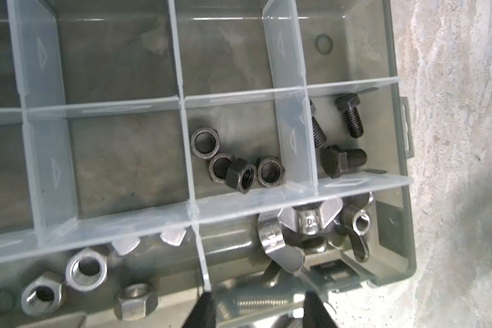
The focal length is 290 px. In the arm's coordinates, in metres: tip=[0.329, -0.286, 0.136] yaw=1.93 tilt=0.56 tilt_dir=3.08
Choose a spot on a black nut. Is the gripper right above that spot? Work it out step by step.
Black nut: at (240, 177)
Going straight down, the gripper lands at: (212, 220)
Gap right in the image: about 0.016 m
Gap up in the image: about 0.030 m
Image right, in the arm's axes = (cos(yaw), sin(yaw)) = (cos(1.93), sin(1.93)) = (-0.352, 0.936)
Image up, in the arm's axes = (-sin(yaw), cos(yaw)) = (-0.936, -0.352)
Move = gap right * image right + gap up * image up = 0.016 * (-0.352, 0.936) + 0.030 * (-0.936, -0.352) = (-0.034, 0.004) m
Goal = tip + move = (0.329, -0.286) + (-0.034, 0.004) = (0.295, -0.282) m
Length of the move = sqrt((-0.034)^2 + 0.004^2) = 0.034 m
Lined up (within 0.02 m)? 0.034 >= 0.02, so no
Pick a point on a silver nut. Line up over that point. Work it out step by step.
Silver nut: at (135, 300)
Going straight down, the gripper lands at: (212, 220)
Gap right in the image: about -0.049 m
Gap up in the image: about -0.037 m
Image right, in the arm's axes = (cos(yaw), sin(yaw)) = (cos(1.93), sin(1.93)) = (-0.352, 0.936)
Image up, in the arm's axes = (-sin(yaw), cos(yaw)) = (-0.936, -0.352)
Move = gap right * image right + gap up * image up = -0.049 * (-0.352, 0.936) + (-0.037) * (-0.936, -0.352) = (0.052, -0.033) m
Goal = tip + move = (0.329, -0.286) + (0.052, -0.033) = (0.381, -0.319) m
Length of the move = sqrt(0.052^2 + (-0.033)^2) = 0.062 m
Lined up before moving (within 0.02 m)? 0.062 >= 0.02, so no
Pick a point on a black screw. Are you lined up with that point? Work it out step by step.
Black screw: at (347, 102)
Going straight down, the gripper lands at: (212, 220)
Gap right in the image: about 0.102 m
Gap up in the image: about 0.081 m
Image right, in the arm's axes = (cos(yaw), sin(yaw)) = (cos(1.93), sin(1.93)) = (-0.352, 0.936)
Image up, in the arm's axes = (-sin(yaw), cos(yaw)) = (-0.936, -0.352)
Move = gap right * image right + gap up * image up = 0.102 * (-0.352, 0.936) + 0.081 * (-0.936, -0.352) = (-0.112, 0.067) m
Goal = tip + move = (0.329, -0.286) + (-0.112, 0.067) = (0.217, -0.219) m
Length of the move = sqrt((-0.112)^2 + 0.067^2) = 0.131 m
Lined up (within 0.02 m)? 0.131 >= 0.02, so no
